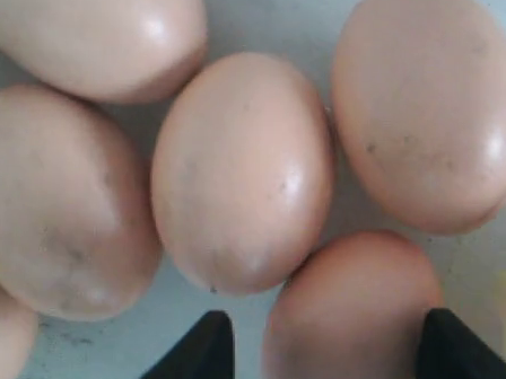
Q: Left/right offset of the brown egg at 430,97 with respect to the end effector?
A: 1.8cm to the right
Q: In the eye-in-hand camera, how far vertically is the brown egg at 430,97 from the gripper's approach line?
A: 5.4cm up
